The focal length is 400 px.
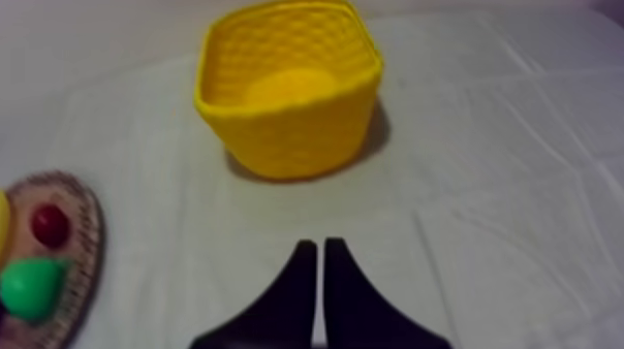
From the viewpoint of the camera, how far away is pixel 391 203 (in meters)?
0.387

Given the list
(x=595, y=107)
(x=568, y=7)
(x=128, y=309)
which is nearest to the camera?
(x=128, y=309)

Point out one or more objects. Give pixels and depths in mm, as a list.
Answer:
- basket (287, 86): 527 mm

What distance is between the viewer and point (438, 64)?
533mm

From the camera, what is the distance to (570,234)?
328 mm

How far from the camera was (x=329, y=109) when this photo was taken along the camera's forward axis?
34.4cm

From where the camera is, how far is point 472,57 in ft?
1.765

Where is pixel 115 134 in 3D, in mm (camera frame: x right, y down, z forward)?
(-284, -57, 529)

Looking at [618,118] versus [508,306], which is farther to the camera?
[618,118]

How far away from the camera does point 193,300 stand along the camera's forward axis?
13.61 inches

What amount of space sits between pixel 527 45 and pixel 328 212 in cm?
43.6

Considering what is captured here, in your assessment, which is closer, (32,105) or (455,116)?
(455,116)

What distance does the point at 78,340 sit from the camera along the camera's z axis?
12.90 inches

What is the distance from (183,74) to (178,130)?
0.139m

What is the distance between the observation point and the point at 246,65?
51.7cm

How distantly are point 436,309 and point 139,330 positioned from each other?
0.876ft

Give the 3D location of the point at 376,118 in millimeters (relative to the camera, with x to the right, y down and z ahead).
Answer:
(76, -67, 471)

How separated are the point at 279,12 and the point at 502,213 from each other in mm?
361
